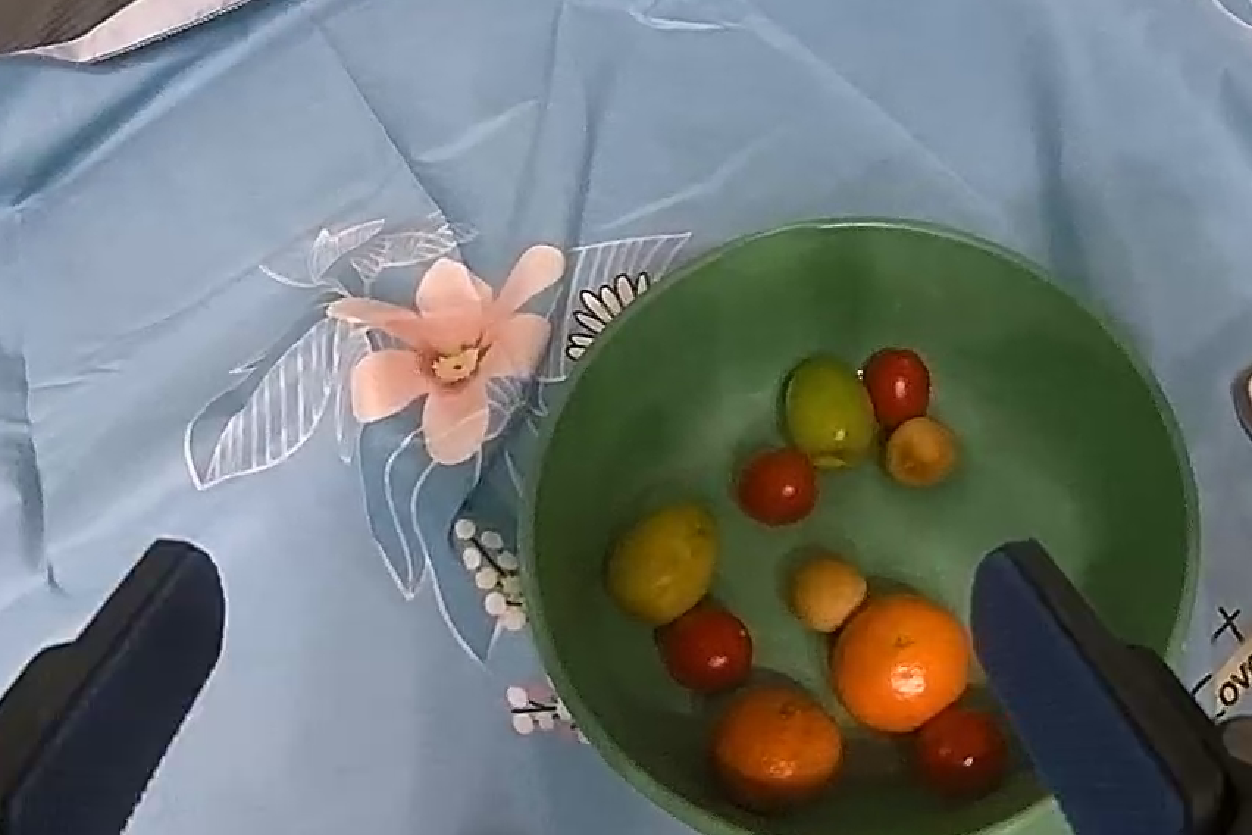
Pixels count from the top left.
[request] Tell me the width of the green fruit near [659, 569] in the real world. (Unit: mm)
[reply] 42mm wide.
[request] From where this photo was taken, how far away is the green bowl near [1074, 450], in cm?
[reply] About 28.5cm.
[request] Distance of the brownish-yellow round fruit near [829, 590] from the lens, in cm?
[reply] 28.4cm.
